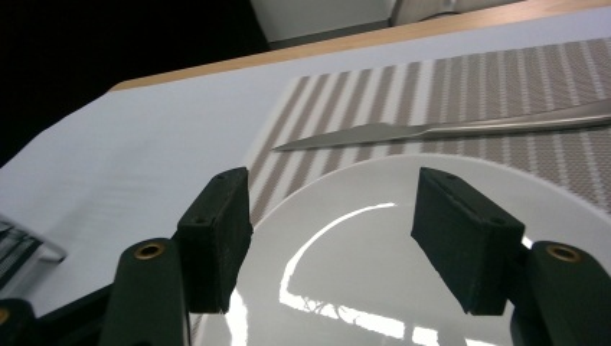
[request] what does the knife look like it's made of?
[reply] shiny silver metal
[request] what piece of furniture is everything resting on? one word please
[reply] table
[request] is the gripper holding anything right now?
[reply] no, its jaws are open with nothing between them.
[request] Estimate depth: the plate seen at [375, 265]. Answer in cm.
[reply] 17.1 cm
[request] The point at [164, 267] and the plate seen at [375, 265]: distance, in cm?
[reply] 13.3 cm
